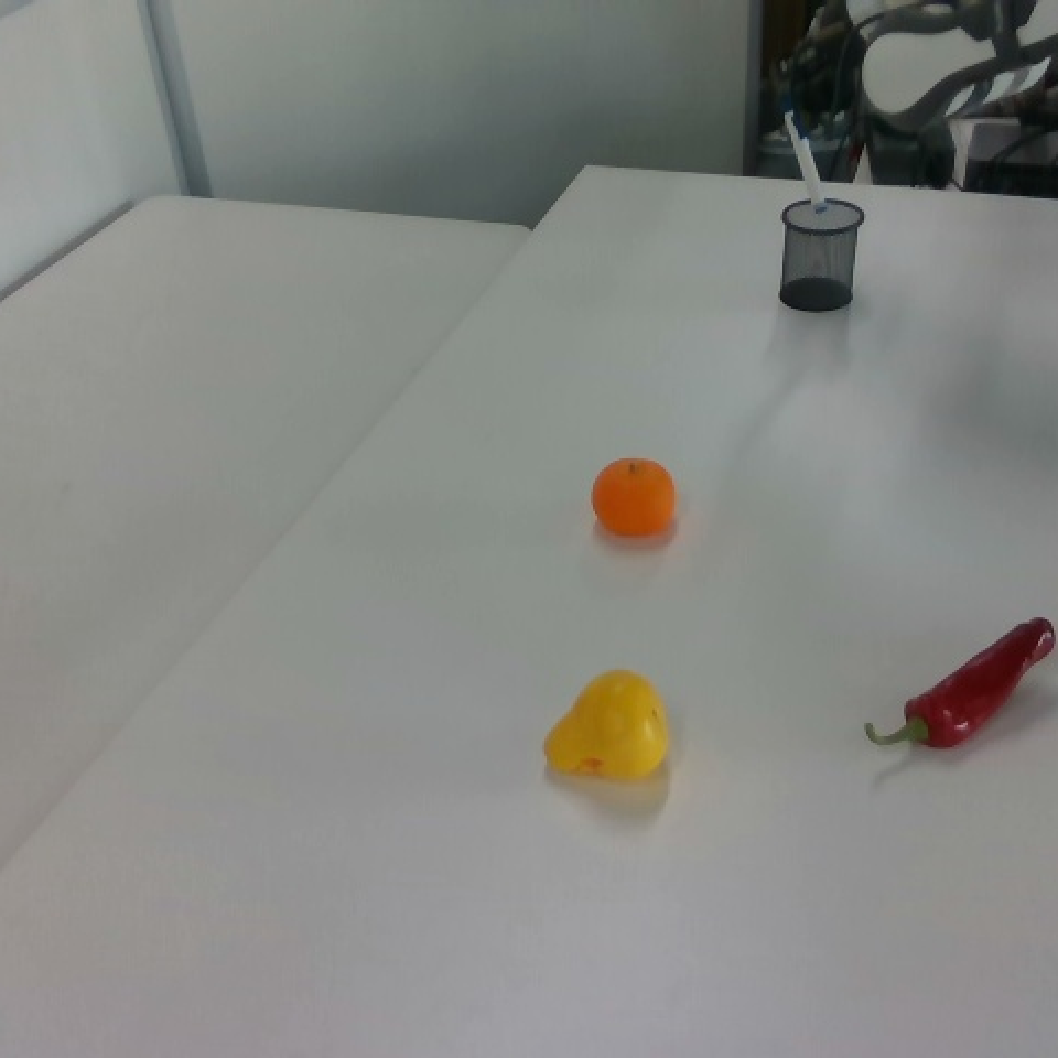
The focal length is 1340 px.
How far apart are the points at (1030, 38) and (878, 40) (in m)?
0.142
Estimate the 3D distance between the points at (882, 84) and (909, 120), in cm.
3.9
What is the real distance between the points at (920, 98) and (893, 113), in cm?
3.1
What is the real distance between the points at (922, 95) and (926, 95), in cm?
0.4
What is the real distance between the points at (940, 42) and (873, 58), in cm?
6.4
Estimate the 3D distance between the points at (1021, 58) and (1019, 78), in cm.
12.8
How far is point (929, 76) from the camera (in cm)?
112.3
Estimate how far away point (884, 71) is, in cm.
114.8
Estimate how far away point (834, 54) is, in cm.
132.6
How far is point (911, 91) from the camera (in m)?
1.139
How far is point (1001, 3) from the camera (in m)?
1.056
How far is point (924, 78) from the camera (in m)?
1.126
